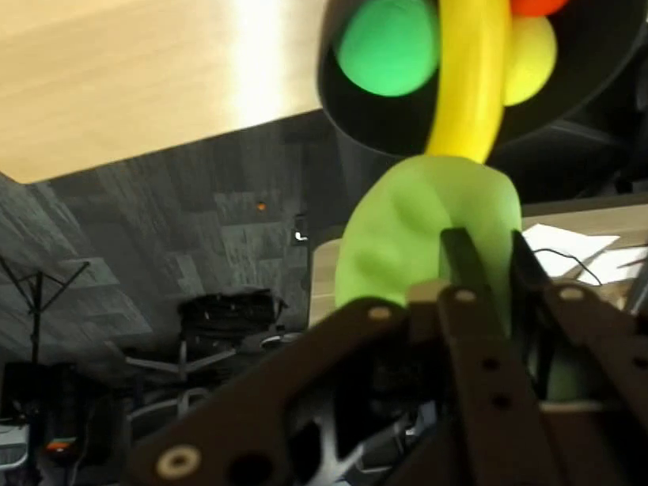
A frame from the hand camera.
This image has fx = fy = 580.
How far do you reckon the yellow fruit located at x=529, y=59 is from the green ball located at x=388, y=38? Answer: The straight-line distance between the yellow fruit located at x=529, y=59 and the green ball located at x=388, y=38 is 7.5 cm.
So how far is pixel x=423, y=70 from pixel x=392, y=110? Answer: Taking depth into account, pixel x=423, y=70 and pixel x=392, y=110 are 3.5 cm apart.
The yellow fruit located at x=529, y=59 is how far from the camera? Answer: The distance from the camera to the yellow fruit located at x=529, y=59 is 28.8 cm.
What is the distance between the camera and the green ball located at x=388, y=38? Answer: Measured from the camera, the green ball located at x=388, y=38 is 27.5 cm away.
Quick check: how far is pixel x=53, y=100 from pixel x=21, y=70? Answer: distance from pixel x=53, y=100 to pixel x=21, y=70 is roughly 2.6 cm
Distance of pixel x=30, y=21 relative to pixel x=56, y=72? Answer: A straight line from pixel x=56, y=72 to pixel x=30, y=21 would be 3.5 cm long.
